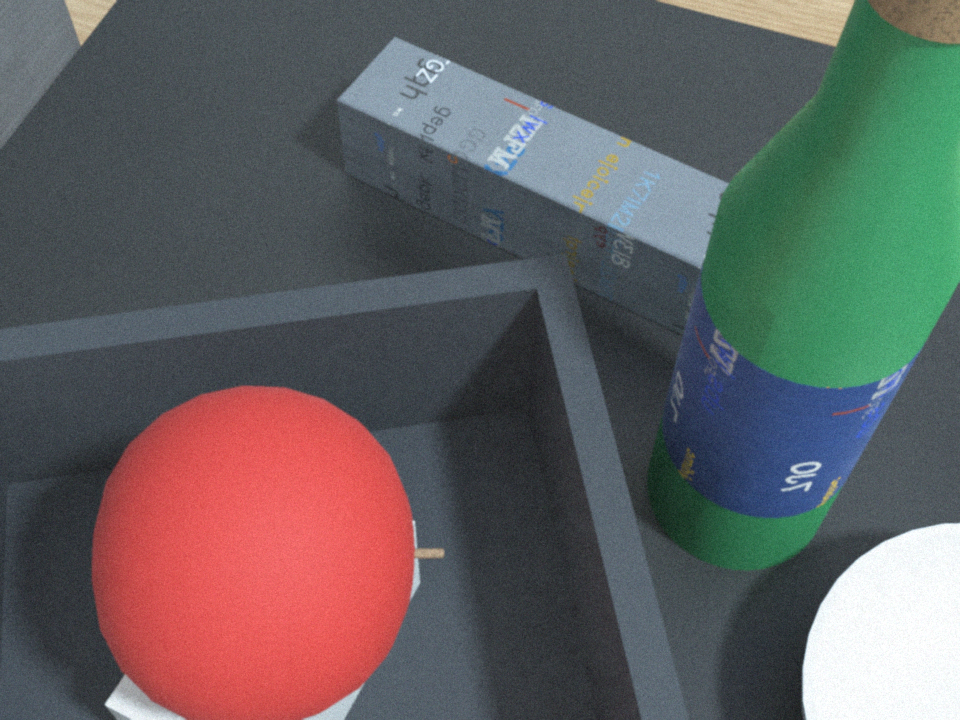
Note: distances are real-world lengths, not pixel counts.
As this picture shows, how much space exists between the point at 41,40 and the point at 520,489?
0.455 meters

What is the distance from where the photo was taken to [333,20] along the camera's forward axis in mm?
538

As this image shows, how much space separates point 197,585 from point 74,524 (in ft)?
0.520

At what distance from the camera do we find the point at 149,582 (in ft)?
0.877

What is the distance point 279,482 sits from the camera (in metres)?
0.271

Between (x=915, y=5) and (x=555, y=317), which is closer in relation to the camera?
(x=915, y=5)

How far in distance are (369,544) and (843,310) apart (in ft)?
0.395

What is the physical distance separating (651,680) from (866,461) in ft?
0.510

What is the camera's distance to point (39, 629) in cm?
38.5

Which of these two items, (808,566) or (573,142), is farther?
(573,142)

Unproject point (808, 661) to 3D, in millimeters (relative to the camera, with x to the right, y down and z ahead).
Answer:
(93, 86, 349)

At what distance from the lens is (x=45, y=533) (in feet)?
1.321

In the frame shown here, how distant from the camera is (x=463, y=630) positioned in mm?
386

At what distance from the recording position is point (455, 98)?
1.493ft

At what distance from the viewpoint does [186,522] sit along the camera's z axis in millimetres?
267

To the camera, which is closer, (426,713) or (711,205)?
(426,713)

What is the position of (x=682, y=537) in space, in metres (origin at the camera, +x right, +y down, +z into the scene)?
(0.066, 0.058, 0.400)

